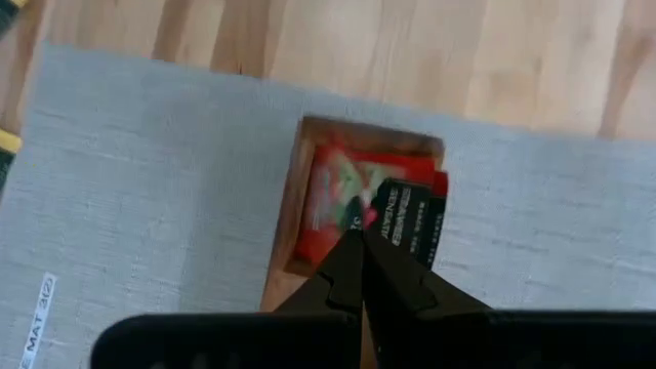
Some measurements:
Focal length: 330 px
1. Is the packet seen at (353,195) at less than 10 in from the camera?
Yes
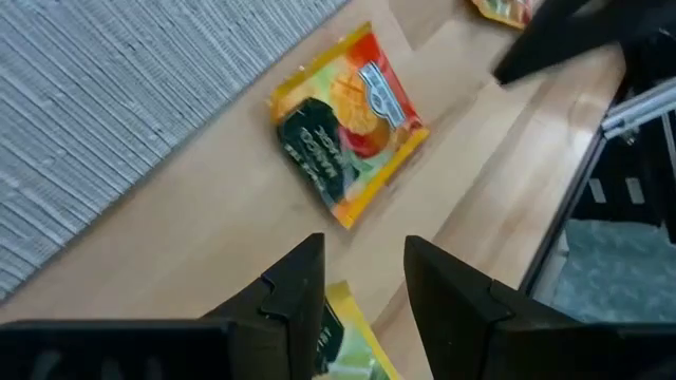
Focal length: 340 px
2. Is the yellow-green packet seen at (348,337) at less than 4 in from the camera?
No
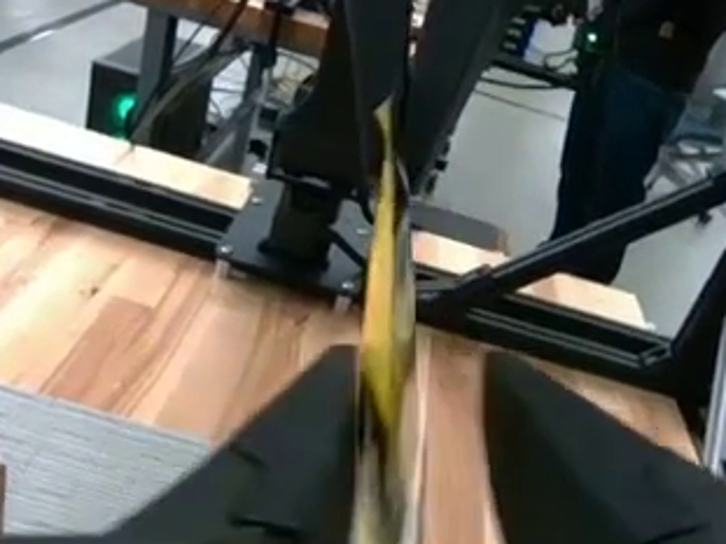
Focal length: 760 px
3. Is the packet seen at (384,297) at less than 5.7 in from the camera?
Yes
